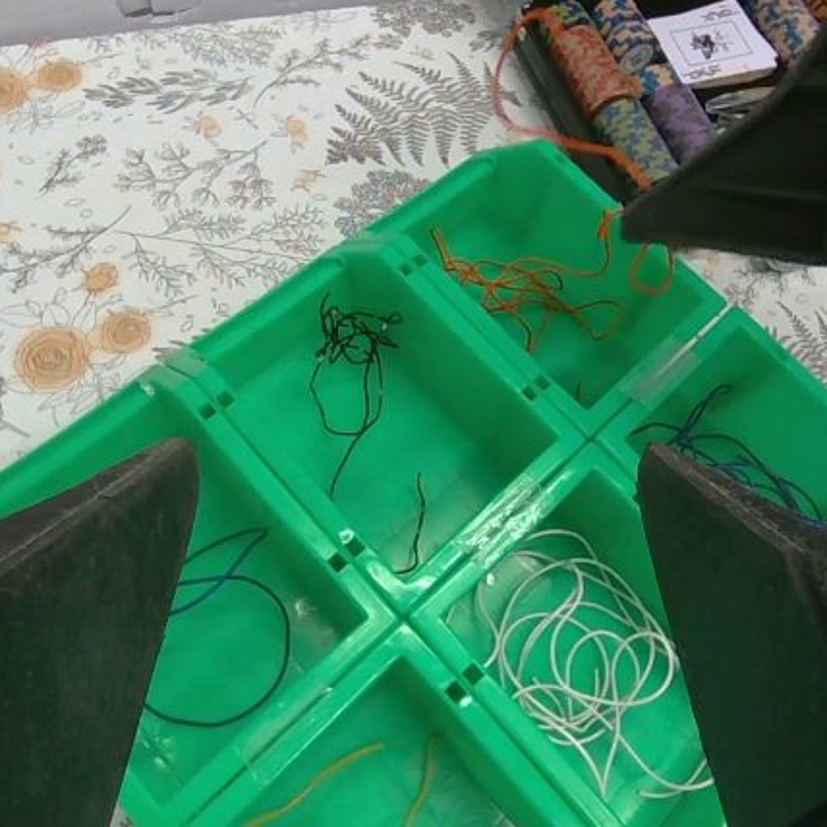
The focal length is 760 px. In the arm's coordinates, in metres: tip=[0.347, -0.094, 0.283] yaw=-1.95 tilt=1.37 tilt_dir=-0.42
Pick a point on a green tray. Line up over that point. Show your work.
Green tray: pixel (391, 700)
Where the gripper would land: (348, 623)
Error right in the picture ≈ 0.027 m
Error up in the picture ≈ -0.023 m
Picture right, in the arm's axes = (cos(yaw), sin(yaw)) = (cos(-1.95), sin(-1.95)) = (-0.370, -0.929)
Picture up, in the arm's axes = (-sin(yaw), cos(yaw)) = (0.929, -0.370)
Move = error right × picture right + error up × picture up = 0.027 × (-0.370, -0.929) + (-0.023) × (0.929, -0.370) = (-0.031, -0.017) m
Goal = tip + move = (0.347, -0.094) + (-0.031, -0.017) = (0.316, -0.111) m
Distance to move = √((-0.031)² + (-0.017)²) = 0.035 m
Lined up before the move (within 0.02 m)? 0.035 ≥ 0.02, so no
